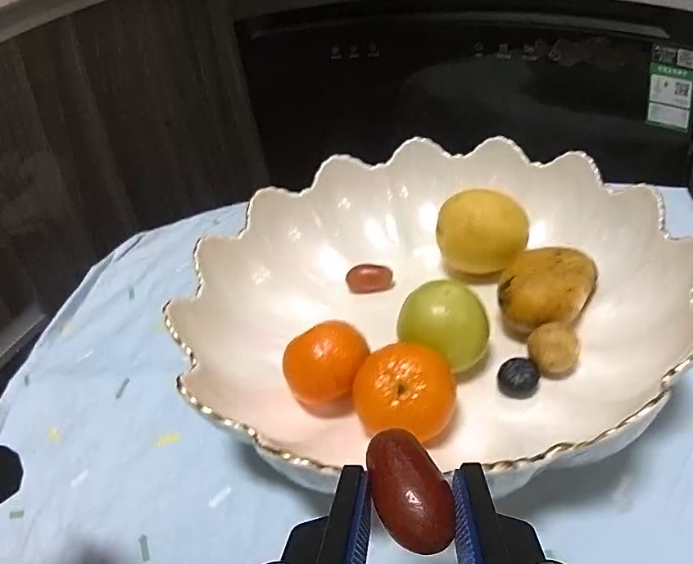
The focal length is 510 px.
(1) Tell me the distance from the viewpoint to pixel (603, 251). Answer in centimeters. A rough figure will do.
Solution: about 28 cm
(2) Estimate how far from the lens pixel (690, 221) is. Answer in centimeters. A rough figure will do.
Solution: about 33 cm
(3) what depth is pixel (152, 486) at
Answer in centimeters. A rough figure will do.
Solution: about 24 cm
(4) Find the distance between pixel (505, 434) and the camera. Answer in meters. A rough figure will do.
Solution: about 0.22 m
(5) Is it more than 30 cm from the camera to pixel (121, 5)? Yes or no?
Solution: yes
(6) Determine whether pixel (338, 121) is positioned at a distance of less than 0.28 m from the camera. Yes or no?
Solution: no
